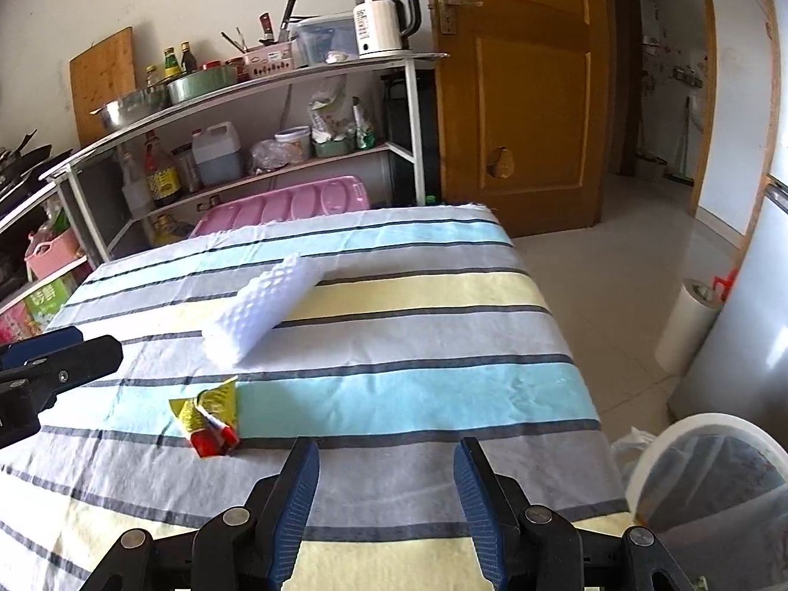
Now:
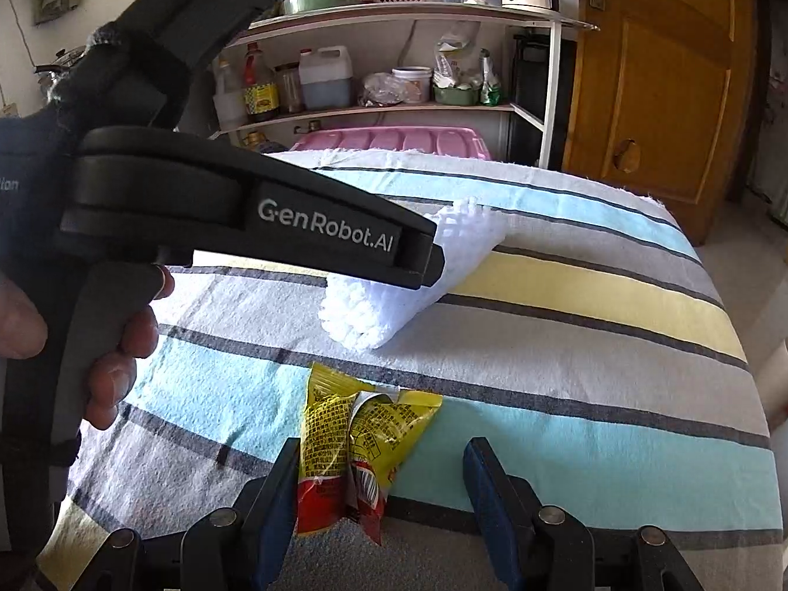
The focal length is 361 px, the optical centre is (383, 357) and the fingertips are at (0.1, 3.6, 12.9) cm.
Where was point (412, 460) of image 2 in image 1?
[242, 416]
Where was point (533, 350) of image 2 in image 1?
[335, 342]
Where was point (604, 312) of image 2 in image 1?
[395, 305]
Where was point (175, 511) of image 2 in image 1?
[136, 478]
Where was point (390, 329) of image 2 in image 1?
[244, 351]
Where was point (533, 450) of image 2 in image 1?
[330, 399]
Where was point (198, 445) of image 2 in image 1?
[145, 439]
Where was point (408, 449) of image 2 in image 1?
[234, 410]
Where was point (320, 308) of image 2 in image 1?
[205, 348]
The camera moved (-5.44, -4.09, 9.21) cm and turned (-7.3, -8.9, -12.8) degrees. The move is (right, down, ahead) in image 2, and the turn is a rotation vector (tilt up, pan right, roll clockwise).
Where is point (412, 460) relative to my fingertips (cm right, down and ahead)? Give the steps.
In image 1: (242, 416)
Lens distortion: small
Without the rotation = (242, 416) rotated by (7.3, 8.9, 12.8) degrees = (300, 343)
Parallax in y = 343 - 460 = -117 px
Pixels from centre = 343 - 357 = -14 px
Depth = (focal length · move down - pixels from centre · move ahead) / parallax = (361 · (-4.09) - (-14) · 9.21) / (-117) = (-1476.49 - (-128.94)) / (-117) = -1347.55 / (-117) = 11.5 cm
Right of the camera = (x - centre x) · depth / focal length = (412 - 383) · 11.5 / 361 = 0.9 cm
Down from the camera = (y - centre y) · depth / focal length = (460 - 357) · 11.5 / 361 = 3.3 cm
Offset = (right, down, depth) - fingertips = (0.9, 3.3, 11.5) - (0.1, 3.6, 12.9) = (0.8, -0.3, -1.4) cm
Between the fingers? yes
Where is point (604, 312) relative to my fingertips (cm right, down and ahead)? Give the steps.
In image 1: (395, 305)
Lens distortion: too large to triangulate
Depth ≈ 16.1 cm
Right of the camera ≈ 11.4 cm
Down from the camera ≈ -2.3 cm
Offset = (right, down, depth) - fingertips = (11.4, -2.3, 16.1) - (0.1, 3.6, 12.9) = (11.3, -5.9, 3.2) cm
Between the fingers? no
